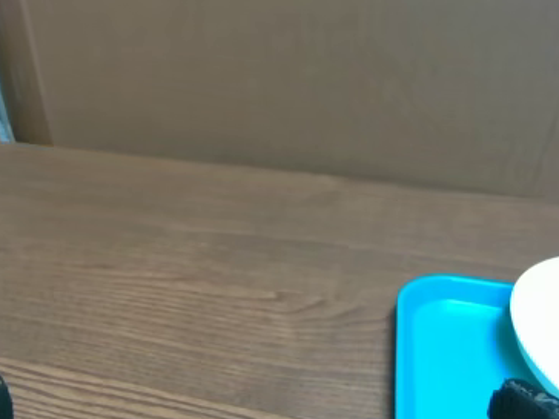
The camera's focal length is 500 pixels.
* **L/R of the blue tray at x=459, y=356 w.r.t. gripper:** right
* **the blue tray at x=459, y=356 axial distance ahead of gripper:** 19.6 cm
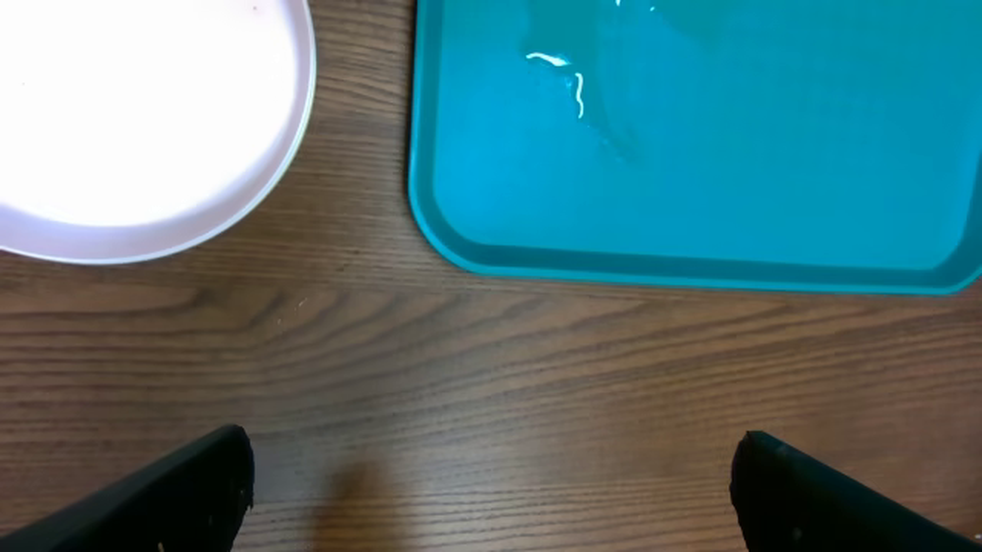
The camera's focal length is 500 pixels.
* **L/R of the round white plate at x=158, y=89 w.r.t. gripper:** left
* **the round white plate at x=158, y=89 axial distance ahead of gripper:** 17.2 cm
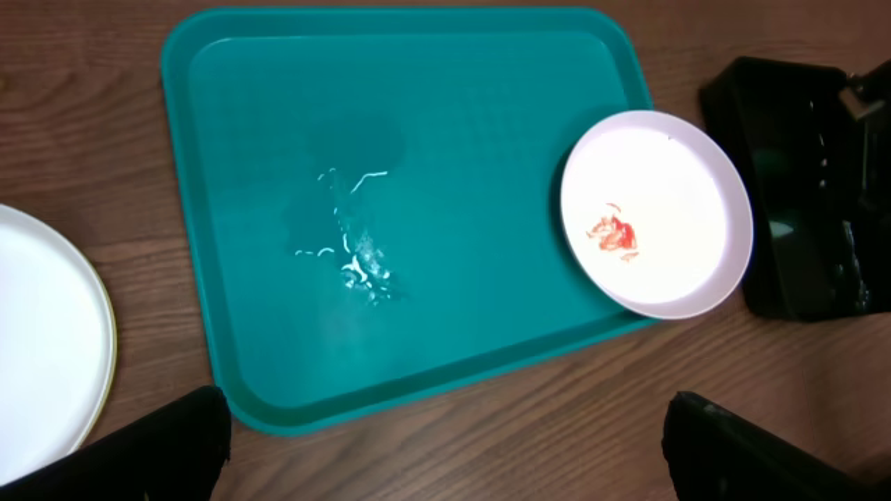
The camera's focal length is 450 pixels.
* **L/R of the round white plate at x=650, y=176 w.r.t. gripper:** right
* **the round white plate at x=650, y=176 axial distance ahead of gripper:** 33.8 cm
